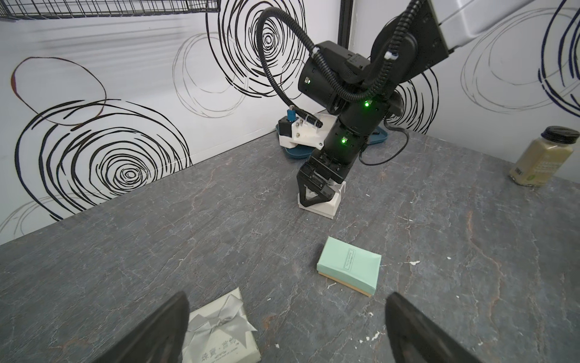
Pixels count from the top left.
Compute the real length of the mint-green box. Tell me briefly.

3.1 in end to end.

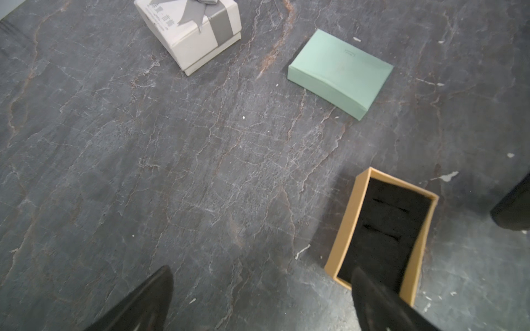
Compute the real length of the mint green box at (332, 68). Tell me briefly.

3.1 in end to end.

